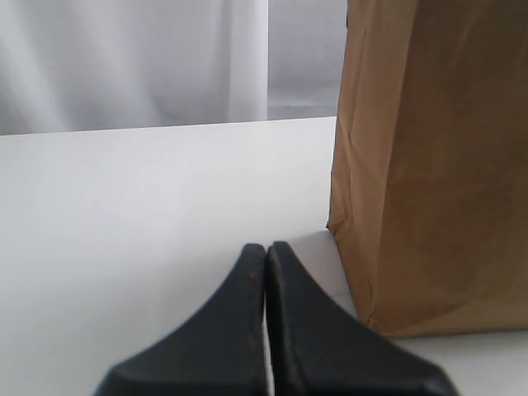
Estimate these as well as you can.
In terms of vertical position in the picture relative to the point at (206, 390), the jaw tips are further up.
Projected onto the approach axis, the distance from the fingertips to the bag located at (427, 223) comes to 5 inches.
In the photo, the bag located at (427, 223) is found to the right of the gripper.
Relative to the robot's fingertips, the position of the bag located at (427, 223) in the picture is higher.
